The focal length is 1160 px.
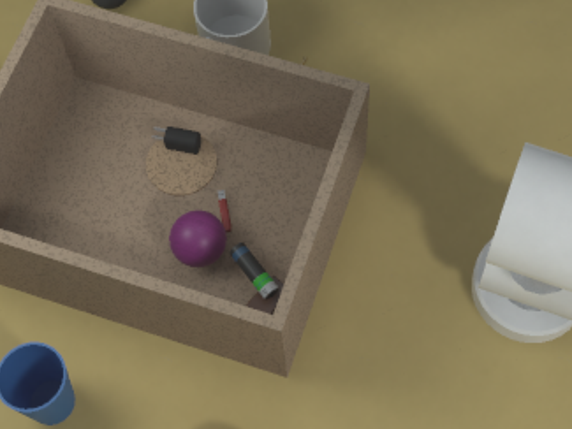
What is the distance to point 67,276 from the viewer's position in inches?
49.47

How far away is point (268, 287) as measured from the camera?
1.329m

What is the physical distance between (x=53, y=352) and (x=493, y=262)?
53.6 centimetres

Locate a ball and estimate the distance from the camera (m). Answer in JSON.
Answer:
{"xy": [198, 238], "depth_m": 1.328}

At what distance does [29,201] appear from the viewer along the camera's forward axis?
142.5 centimetres

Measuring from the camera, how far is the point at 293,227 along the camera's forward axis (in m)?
1.398

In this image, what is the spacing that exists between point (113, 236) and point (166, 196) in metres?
0.080

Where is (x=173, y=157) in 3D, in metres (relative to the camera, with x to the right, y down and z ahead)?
(-0.139, -0.071, 1.437)

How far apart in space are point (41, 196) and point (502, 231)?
717mm

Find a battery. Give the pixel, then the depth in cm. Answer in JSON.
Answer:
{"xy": [254, 271], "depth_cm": 133.7}

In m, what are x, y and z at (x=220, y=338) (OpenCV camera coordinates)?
(-0.070, 0.134, 1.273)

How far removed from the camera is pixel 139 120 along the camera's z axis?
1464 mm

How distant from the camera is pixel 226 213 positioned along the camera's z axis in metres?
1.398

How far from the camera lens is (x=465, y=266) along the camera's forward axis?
1.374 metres

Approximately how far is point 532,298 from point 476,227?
16.6cm

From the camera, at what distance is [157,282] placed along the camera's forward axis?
3.933 ft

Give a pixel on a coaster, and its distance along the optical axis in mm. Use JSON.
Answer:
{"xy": [180, 167], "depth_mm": 1431}
